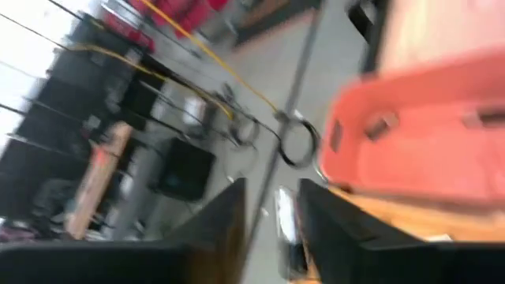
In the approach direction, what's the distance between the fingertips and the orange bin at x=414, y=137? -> 21.7 cm
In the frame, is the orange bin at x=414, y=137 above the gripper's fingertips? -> yes
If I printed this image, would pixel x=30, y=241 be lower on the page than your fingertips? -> yes
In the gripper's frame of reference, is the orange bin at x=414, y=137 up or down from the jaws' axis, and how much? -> 4.8 cm down
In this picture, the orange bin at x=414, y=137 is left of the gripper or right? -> right
